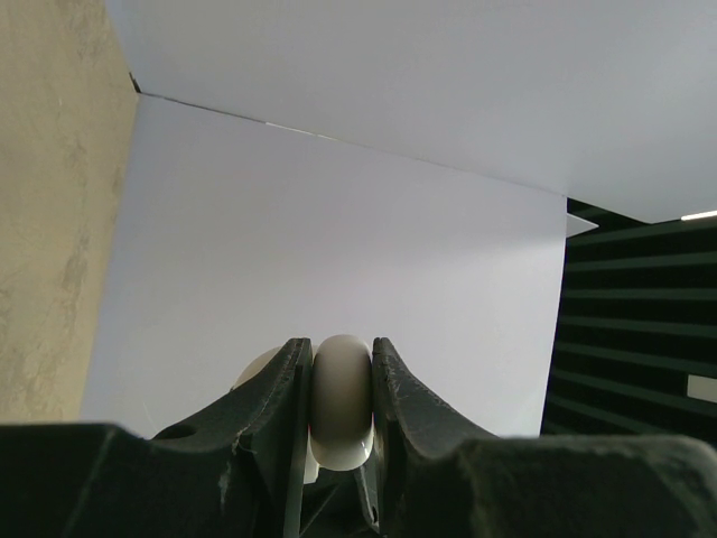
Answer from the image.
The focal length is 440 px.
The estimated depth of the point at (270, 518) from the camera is 7.8 cm.
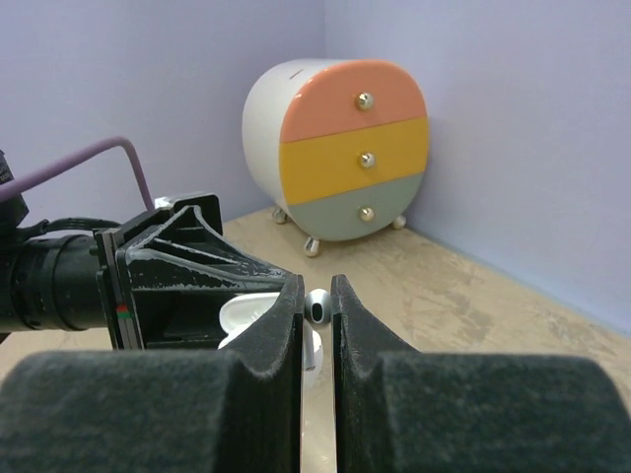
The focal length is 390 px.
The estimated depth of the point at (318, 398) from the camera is 35.8 cm.
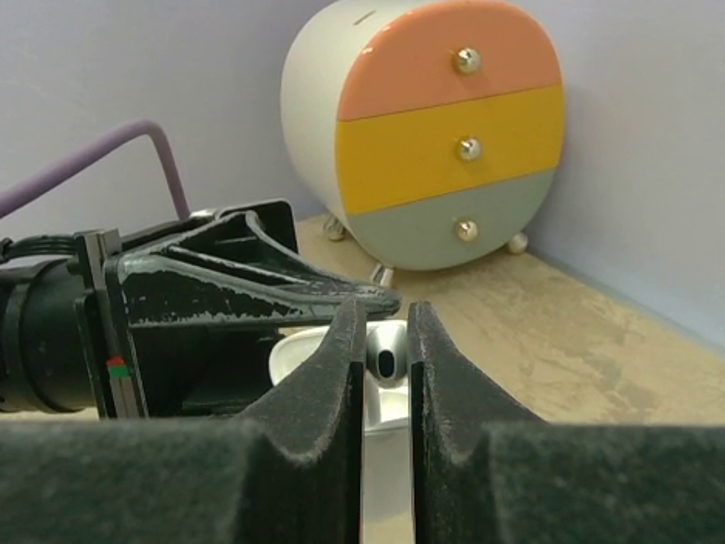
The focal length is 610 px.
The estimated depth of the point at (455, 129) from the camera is 50.6 cm.
